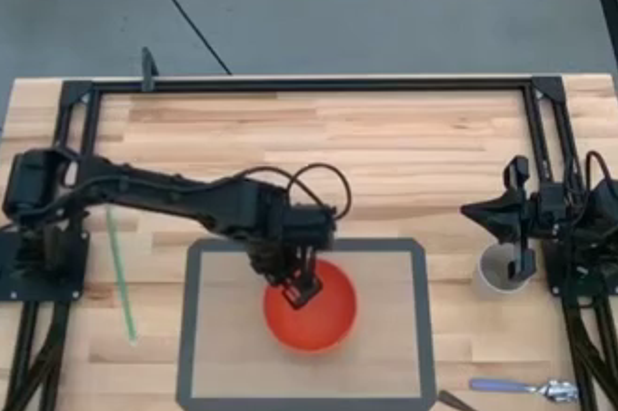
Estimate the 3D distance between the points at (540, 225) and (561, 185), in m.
0.065
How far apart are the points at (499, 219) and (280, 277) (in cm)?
32.8
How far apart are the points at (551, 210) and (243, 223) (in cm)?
40.8
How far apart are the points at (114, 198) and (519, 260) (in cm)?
54.8
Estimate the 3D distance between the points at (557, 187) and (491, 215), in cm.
9.8
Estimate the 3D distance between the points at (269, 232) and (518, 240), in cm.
35.7
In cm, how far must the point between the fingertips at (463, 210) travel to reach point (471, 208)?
1.1
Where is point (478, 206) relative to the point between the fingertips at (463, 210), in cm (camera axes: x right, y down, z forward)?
2.0, -0.6, -0.5
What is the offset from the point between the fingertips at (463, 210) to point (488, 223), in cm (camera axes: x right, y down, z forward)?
3.5, 1.9, -0.2
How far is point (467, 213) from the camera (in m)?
0.861
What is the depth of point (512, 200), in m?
0.849
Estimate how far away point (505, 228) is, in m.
0.863
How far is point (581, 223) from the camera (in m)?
0.844
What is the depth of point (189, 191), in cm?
72.4
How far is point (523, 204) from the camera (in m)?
0.857
